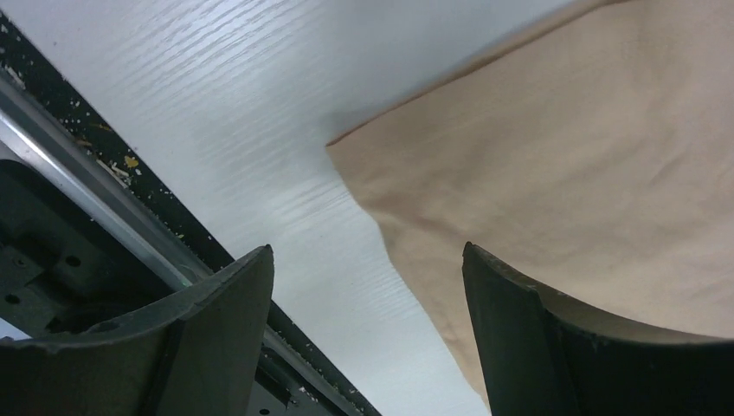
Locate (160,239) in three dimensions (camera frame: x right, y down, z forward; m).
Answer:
(-0.106, 0.015, 0.185)

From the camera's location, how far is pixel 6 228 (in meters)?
0.167

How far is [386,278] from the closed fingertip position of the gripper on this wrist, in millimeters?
60

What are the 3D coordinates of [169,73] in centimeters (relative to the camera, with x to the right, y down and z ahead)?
(-8.1, -5.4, 14.7)

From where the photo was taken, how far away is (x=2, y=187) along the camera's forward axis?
15.8 centimetres

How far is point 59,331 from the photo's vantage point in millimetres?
185

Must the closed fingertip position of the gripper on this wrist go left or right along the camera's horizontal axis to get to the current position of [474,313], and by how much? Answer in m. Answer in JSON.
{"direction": "right", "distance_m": 0.038}

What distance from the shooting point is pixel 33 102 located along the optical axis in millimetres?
152

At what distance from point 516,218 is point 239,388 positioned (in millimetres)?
147

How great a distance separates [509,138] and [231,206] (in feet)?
0.436

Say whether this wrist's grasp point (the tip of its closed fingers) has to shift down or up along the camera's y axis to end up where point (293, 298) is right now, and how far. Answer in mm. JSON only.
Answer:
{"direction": "down", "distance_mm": 31}

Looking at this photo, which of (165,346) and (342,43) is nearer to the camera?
(165,346)

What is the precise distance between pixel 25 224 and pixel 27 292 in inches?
1.58

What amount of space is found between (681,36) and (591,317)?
0.480 feet

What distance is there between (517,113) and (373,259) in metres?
0.099

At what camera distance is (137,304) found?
0.187m

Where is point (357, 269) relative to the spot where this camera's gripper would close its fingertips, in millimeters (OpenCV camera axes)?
(-7, 13, 52)

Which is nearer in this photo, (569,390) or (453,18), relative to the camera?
(569,390)

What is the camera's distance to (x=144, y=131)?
0.157m

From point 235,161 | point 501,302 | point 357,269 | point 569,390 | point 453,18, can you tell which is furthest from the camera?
point 357,269

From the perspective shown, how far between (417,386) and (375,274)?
0.102m

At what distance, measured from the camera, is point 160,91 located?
0.150 meters

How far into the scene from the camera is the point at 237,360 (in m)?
0.107

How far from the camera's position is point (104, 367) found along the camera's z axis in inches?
2.14

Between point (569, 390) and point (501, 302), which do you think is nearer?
point (569, 390)

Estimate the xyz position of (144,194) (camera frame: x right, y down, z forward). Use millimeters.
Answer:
(-108, -7, 176)

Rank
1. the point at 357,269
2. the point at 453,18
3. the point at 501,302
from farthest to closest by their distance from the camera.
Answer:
the point at 357,269
the point at 453,18
the point at 501,302
